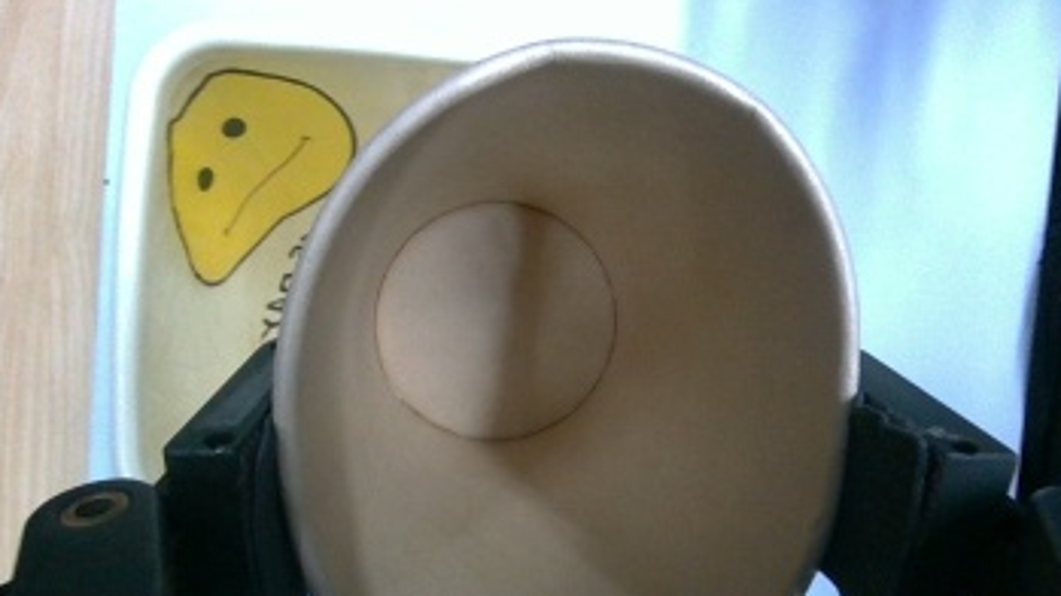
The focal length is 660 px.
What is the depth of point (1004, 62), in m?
0.352
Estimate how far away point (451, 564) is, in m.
0.095
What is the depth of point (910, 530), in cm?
6.8
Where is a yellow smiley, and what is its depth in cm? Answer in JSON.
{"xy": [262, 129], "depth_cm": 22.7}
